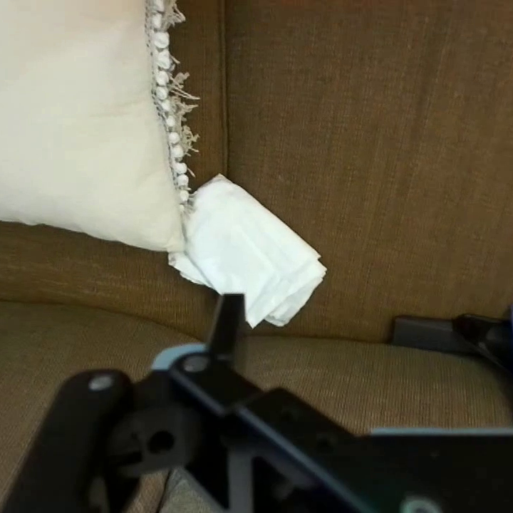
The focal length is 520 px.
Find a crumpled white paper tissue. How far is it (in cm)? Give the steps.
Pixel: (256, 256)
Opposite edges: (218, 291), (274, 215)
Size in the image = sqrt((274 - 218)**2 + (291 - 215)**2) = 94 px
Real size ~ 13.0 cm
Depth = focal length * real size / size in the image = 520 * 13.0 / 94 = 71.9 cm
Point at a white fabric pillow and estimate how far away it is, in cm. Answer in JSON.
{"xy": [4, 120], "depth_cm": 56.8}
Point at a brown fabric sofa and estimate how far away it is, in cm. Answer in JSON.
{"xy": [430, 163], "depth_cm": 62.0}
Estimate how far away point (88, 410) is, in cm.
9.8
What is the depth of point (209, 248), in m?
0.691
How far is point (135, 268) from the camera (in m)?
0.752
